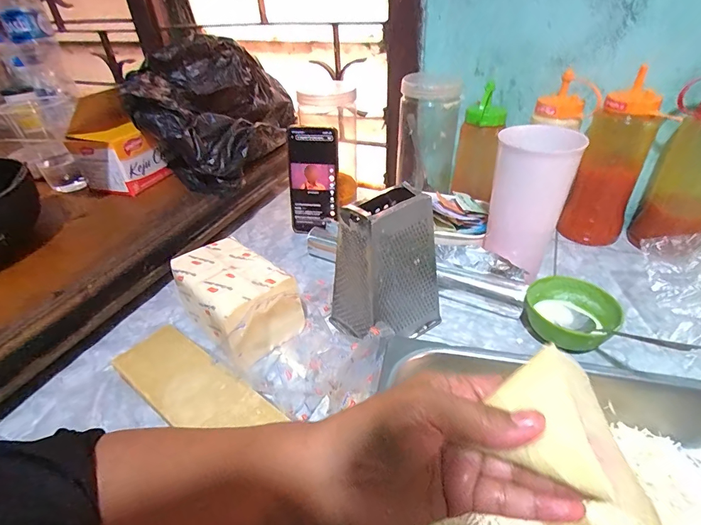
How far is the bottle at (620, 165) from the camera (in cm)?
54.4
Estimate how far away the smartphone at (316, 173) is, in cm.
60.7
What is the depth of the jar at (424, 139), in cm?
64.0
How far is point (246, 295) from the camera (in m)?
0.413
